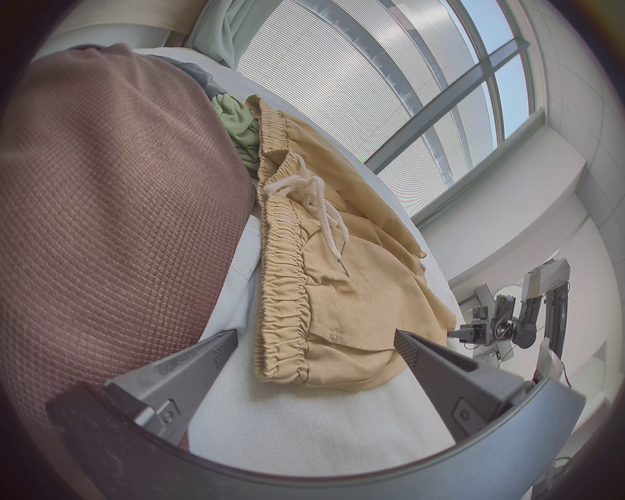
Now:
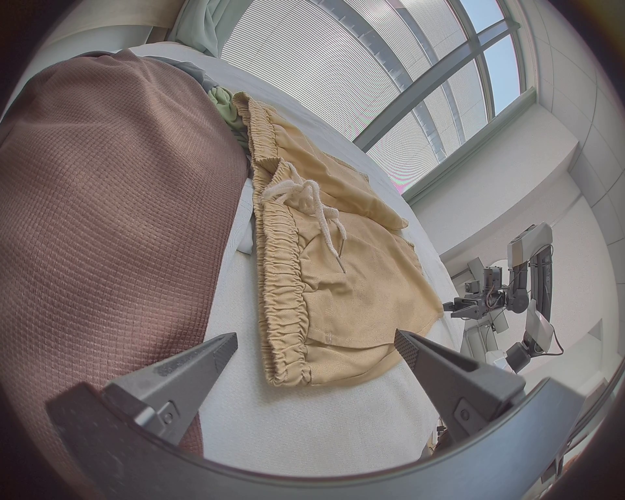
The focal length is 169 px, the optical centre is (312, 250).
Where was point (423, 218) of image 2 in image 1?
[430, 243]
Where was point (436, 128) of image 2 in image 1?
[443, 151]
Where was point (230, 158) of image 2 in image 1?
[230, 185]
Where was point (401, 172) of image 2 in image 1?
[409, 195]
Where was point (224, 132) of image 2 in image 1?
[226, 149]
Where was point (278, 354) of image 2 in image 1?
moved
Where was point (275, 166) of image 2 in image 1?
moved
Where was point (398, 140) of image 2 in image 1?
[407, 163]
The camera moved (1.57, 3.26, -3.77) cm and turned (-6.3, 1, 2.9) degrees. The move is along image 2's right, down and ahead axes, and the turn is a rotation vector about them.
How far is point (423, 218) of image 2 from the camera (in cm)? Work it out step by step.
Match in image 1: (430, 243)
Lens distortion: too large to triangulate
Estimated depth ≈ 185.1 cm
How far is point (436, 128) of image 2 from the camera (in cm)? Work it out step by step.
Match in image 1: (443, 151)
Lens distortion: too large to triangulate
Estimated depth ≈ 122.0 cm
